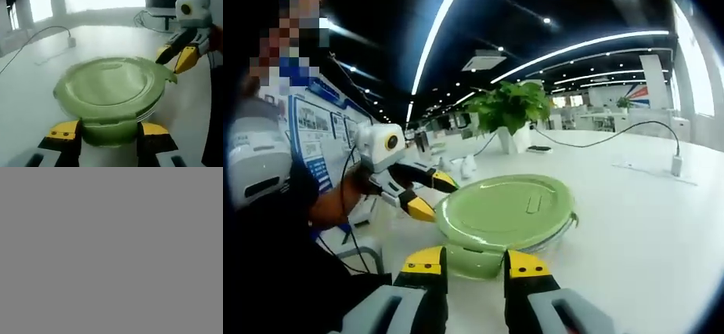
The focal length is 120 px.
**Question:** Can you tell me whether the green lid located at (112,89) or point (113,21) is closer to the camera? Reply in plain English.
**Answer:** That's the green lid located at (112,89).

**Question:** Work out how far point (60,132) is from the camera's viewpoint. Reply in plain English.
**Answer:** Looks like 0.091 metres.

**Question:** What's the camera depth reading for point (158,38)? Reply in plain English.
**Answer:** I'd estimate 0.591 metres.

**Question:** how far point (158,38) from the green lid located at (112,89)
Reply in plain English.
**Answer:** Around 0.551 metres.

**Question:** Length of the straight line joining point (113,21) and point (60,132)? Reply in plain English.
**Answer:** About 1.723 metres apart.

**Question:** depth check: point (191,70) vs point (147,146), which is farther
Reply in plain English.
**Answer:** It's point (191,70).

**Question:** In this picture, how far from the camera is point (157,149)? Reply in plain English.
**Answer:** It's about 0.070 metres away.

